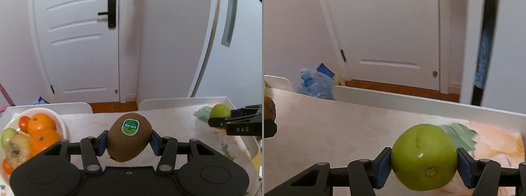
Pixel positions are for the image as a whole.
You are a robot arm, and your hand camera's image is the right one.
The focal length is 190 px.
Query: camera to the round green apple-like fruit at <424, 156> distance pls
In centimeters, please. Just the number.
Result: 11.2
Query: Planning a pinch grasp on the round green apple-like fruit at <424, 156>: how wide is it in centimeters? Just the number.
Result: 4.3
